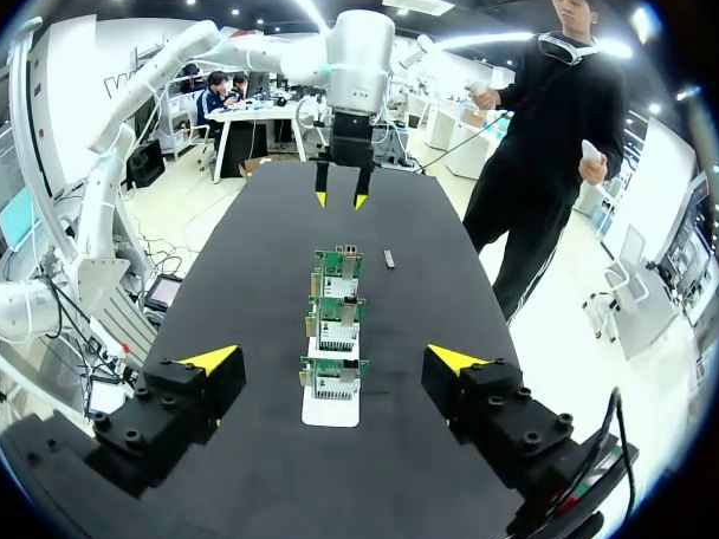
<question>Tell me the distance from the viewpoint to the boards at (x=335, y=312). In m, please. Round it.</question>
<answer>0.29 meters</answer>
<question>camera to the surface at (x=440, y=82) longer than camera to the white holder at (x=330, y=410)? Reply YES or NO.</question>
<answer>YES</answer>
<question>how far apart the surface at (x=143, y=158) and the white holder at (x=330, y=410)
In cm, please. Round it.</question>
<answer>334 centimeters</answer>
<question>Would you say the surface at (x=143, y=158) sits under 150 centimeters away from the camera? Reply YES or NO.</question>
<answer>NO</answer>
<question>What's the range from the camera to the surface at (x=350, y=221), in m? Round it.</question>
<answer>0.63 meters</answer>
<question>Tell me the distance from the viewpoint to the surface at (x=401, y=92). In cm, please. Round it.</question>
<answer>476 centimeters</answer>
